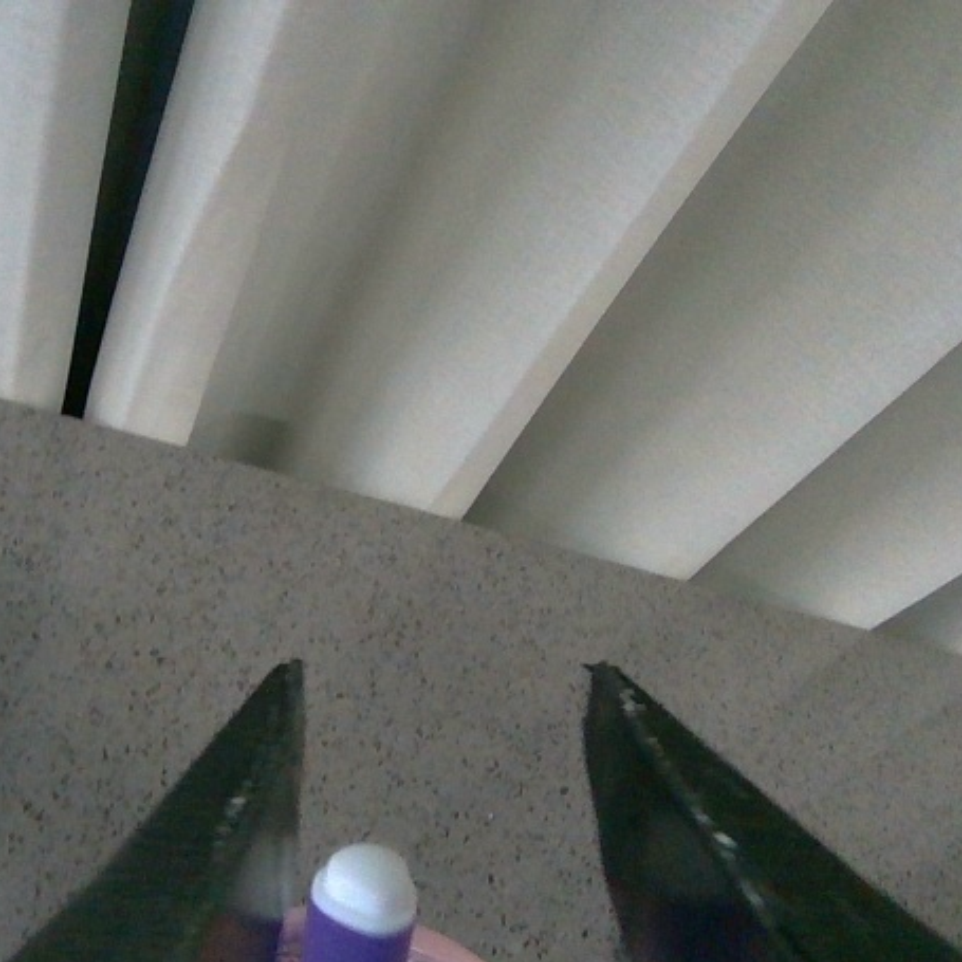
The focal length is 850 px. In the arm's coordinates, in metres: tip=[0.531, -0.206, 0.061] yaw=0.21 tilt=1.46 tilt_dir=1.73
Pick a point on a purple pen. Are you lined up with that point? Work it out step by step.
Purple pen: at (364, 897)
Spot straight below the gripper: (328, 845)
Offset right in the image ≈ 0.004 m
Offset up in the image ≈ -0.008 m
Image right, in the arm's axes = (cos(yaw), sin(yaw)) = (cos(0.21), sin(0.21)) = (0.978, 0.208)
Image up, in the arm's axes = (-sin(yaw), cos(yaw)) = (-0.208, 0.978)
Move = offset right × image right + offset up × image up = 0.004 × (0.978, 0.208) + (-0.008) × (-0.208, 0.978) = (0.006, -0.007) m
Target = tip + move = (0.531, -0.206) + (0.006, -0.007) = (0.537, -0.213) m
Distance to move = √(0.006² + (-0.007)²) = 0.009 m
Lined up (within 0.02 m)? 0.009 < 0.02, so yes
